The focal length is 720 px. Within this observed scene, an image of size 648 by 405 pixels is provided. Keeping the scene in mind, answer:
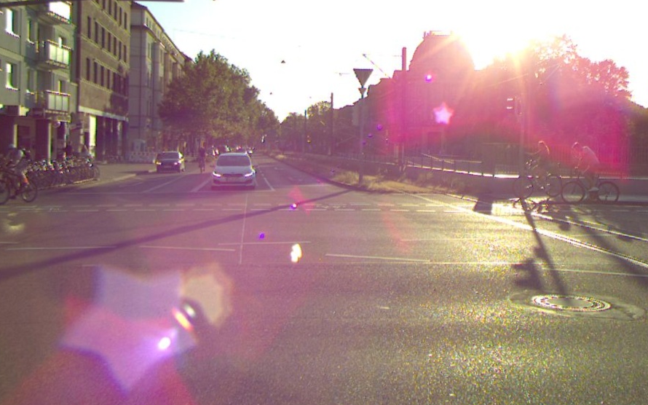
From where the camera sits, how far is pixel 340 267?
8.86m

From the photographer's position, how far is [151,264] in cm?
891

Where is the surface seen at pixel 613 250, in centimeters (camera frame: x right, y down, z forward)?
(439, 69, 1091)

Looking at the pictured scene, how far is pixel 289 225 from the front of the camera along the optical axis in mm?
13514

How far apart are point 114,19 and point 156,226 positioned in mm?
56401

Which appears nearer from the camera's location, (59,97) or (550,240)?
(550,240)

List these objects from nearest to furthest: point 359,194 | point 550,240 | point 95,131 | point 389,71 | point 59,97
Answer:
point 550,240 → point 359,194 → point 389,71 → point 59,97 → point 95,131

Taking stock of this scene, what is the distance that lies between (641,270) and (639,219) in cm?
709

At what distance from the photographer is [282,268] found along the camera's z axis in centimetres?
872

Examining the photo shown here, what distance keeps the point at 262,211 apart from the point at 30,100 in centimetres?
2975

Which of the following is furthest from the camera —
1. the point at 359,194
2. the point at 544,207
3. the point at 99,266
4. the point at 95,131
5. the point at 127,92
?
the point at 127,92

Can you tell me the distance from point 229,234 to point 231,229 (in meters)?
0.79

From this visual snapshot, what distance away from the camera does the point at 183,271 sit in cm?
848

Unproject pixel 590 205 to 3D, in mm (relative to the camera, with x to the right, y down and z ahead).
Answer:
(7095, 82, 19053)

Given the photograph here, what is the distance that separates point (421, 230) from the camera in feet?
43.0

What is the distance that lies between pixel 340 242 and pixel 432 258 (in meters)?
2.05

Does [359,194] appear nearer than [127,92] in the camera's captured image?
Yes

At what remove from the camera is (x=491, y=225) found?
14.3 meters

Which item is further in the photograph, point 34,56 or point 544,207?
point 34,56

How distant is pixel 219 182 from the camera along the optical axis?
2886 centimetres

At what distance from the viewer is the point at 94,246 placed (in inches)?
415

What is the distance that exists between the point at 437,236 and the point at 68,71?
43082 mm

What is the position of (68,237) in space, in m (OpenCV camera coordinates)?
(-4.04, 0.52, 11.59)
